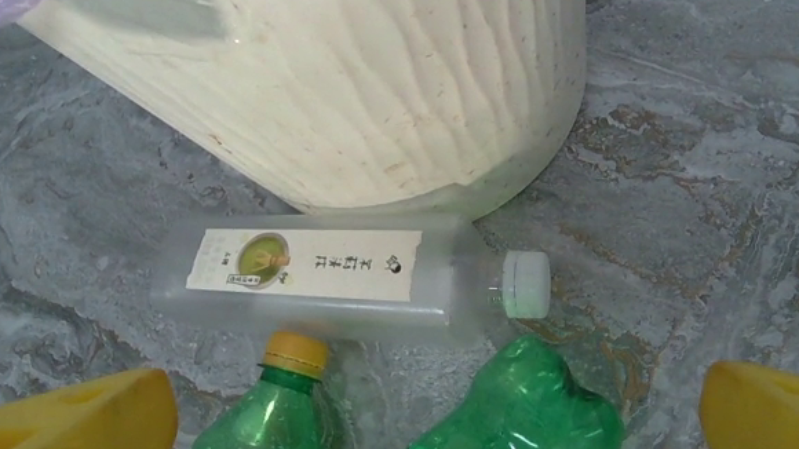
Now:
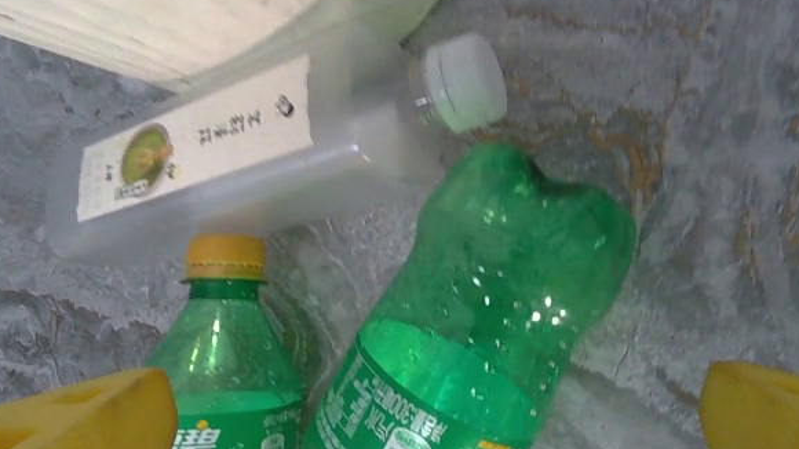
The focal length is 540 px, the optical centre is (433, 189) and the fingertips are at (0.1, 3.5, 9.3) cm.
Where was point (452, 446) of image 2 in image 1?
out of view
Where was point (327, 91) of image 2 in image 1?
[429, 264]
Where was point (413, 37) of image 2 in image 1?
[483, 221]
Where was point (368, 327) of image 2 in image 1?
out of view
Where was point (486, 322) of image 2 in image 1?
out of view
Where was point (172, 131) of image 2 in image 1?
[292, 247]
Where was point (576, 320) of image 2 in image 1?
out of view
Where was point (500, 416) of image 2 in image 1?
out of view
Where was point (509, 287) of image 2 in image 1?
out of view
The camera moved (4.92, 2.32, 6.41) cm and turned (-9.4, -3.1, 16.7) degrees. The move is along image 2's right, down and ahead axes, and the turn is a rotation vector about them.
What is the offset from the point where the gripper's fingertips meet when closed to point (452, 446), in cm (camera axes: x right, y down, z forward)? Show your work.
Match in image 1: out of view, so can't triangulate
Depth ≈ 13.2 cm
Right of the camera = (x - centre x) * depth / focal length = (452 - 433) * 13.2 / 540 = 0.5 cm
Down from the camera = (y - centre y) * depth / focal length = (446 - 189) * 13.2 / 540 = 6.3 cm
From the fingertips = (right, down, depth) - fingertips = (0.5, 6.3, 13.2) - (0.1, 3.5, 9.3) = (0.4, 2.8, 3.9) cm
Between the fingers? no
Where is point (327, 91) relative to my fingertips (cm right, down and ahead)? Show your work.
Match in image 1: (429, 264)
Lens distortion: small
Without the rotation = (429, 264) rotated by (9.4, 3.1, -16.7) degrees = (467, 170)
Shift in x = 467 - 327 = 140 px
Pixels from centre = 467 - 433 = 34 px
Depth = (focal length * move right - pixels from centre * move ahead) / shift = (540 * 4.92 - 34 * 6.41) / 140 = (2656.8 - 217.94) / 140 = 2438.86 / 140 = 17.4 cm
Right of the camera = (x - centre x) * depth / focal length = (327 - 433) * 17.4 / 540 = -3.4 cm
Down from the camera = (y - centre y) * depth / focal length = (91 - 189) * 17.4 / 540 = -3.2 cm
From the fingertips = (right, down, depth) - fingertips = (-3.4, -3.2, 17.4) - (0.1, 3.5, 9.3) = (-3.5, -6.7, 8.1) cm
Between the fingers? no
